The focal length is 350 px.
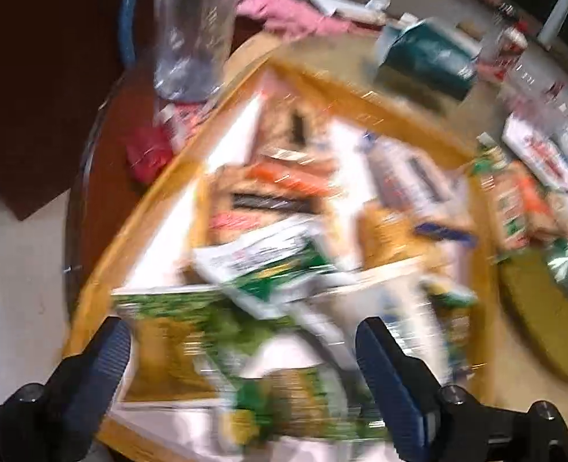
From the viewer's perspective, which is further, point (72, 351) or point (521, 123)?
point (521, 123)

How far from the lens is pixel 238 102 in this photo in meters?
0.27

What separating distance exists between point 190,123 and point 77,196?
0.12 metres

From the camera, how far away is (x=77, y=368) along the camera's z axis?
0.244 feet

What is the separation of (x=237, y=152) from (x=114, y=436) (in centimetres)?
21.4

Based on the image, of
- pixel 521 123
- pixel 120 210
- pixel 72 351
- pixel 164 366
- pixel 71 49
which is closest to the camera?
pixel 72 351

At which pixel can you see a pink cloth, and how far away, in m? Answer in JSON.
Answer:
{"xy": [286, 12], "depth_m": 0.501}

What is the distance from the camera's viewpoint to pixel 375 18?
63.3cm

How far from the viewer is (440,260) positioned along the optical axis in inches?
9.20

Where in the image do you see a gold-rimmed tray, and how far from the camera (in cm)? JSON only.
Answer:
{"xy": [130, 237], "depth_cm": 16.5}

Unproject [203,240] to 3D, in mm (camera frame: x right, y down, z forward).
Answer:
(-48, 6, 208)

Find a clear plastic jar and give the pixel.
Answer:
[196,24]

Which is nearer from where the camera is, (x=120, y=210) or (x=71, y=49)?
(x=120, y=210)

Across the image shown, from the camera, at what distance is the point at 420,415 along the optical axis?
0.228 ft

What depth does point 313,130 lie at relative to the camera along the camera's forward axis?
0.867 feet

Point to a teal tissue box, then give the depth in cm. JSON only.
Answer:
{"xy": [423, 57], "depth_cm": 42.7}

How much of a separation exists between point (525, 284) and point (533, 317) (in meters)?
0.04

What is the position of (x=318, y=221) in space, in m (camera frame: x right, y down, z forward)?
(0.023, -0.006, 0.230)

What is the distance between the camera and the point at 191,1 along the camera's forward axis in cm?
27.1

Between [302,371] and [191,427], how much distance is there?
0.07 metres

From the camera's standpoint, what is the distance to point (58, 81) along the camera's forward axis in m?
0.87
